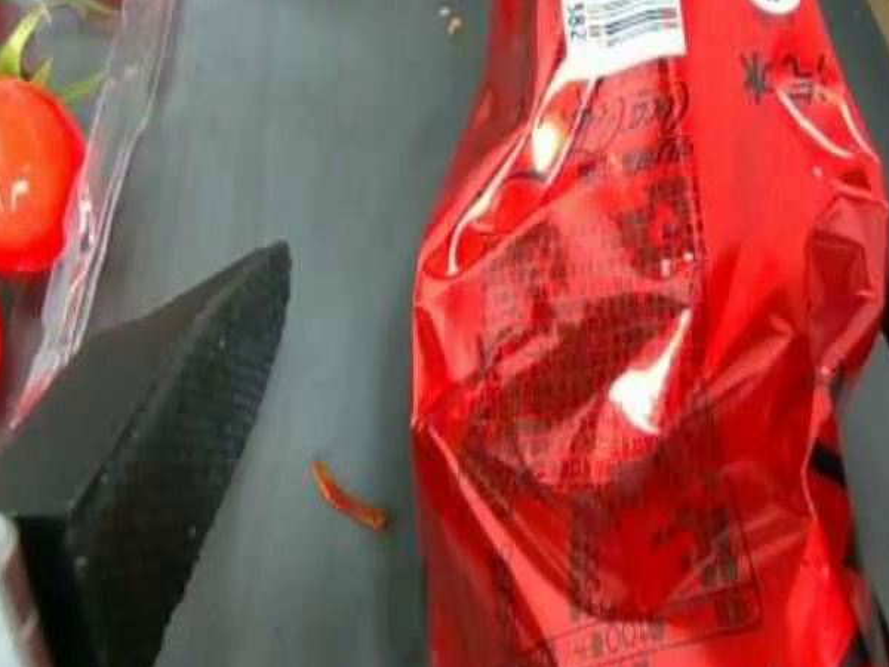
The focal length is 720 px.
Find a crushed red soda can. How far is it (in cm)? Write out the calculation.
Position in the image: (657, 248)
Opposite edges: (416, 277), (886, 276)
Apparent size = sqrt((886 - 416)^2 + (277 - 276)^2) = 470 px
Actual size: about 6.9 cm
Depth = focal length * actual size / apparent size = 720 * 6.9 / 470 = 10.6 cm
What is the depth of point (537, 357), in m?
0.10
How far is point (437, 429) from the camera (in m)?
0.10
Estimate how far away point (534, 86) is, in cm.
11.5
